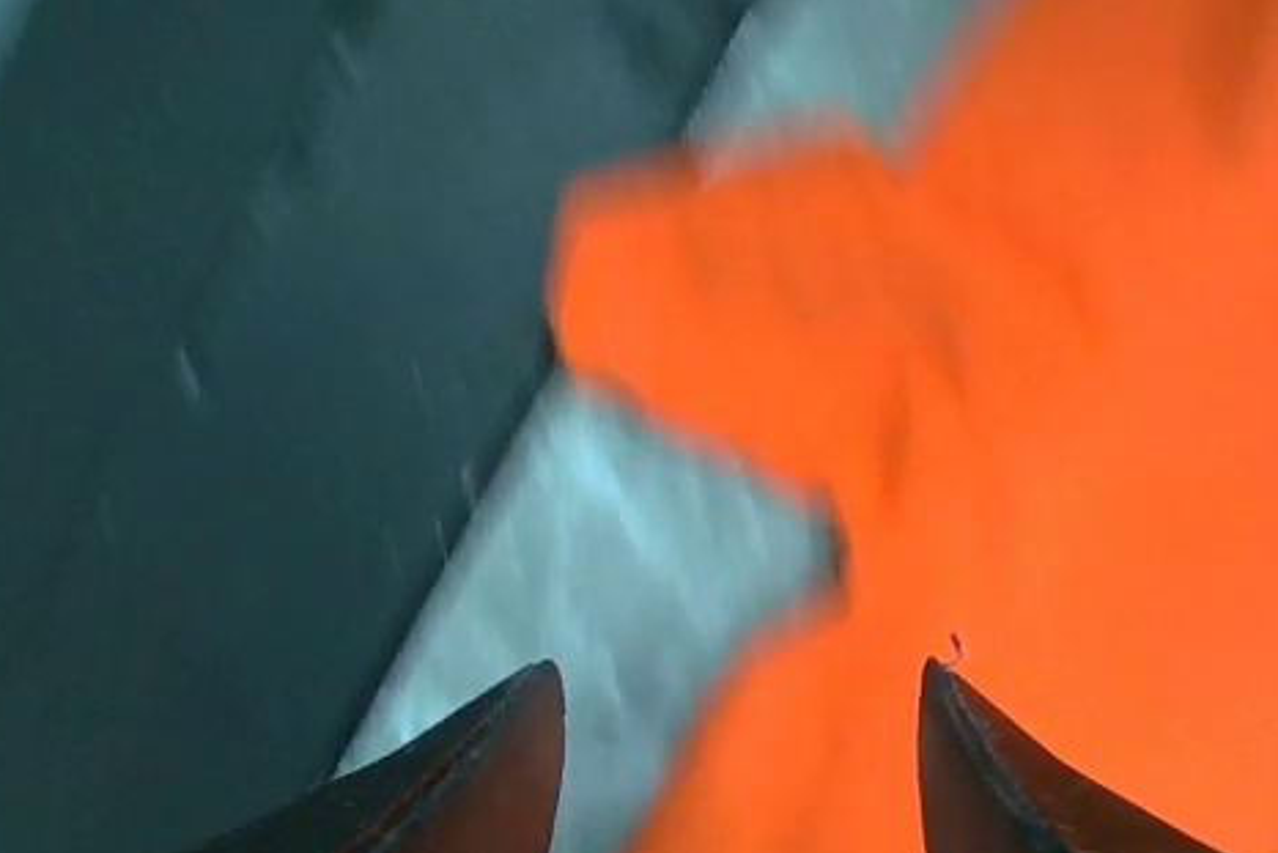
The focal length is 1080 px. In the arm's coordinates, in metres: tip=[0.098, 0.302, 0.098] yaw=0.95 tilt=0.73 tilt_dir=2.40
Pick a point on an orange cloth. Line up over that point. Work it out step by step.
Orange cloth: pixel (1199, 388)
Spot straight below the gripper: (710, 584)
Error right in the image ≈ 0.107 m
Error up in the image ≈ 0.042 m
Image right, in the arm's axes = (cos(yaw), sin(yaw)) = (cos(0.95), sin(0.95)) = (0.582, 0.813)
Image up, in the arm's axes = (-sin(yaw), cos(yaw)) = (-0.813, 0.582)
Move = error right × image right + error up × image up = 0.107 × (0.582, 0.813) + 0.042 × (-0.813, 0.582) = (0.028, 0.111) m
Goal = tip + move = (0.098, 0.302) + (0.028, 0.111) = (0.126, 0.413) m
Length of the move = √(0.028² + 0.111²) = 0.114 m
Lined up before the move (within 0.02 m)? 0.114 ≥ 0.02, so no
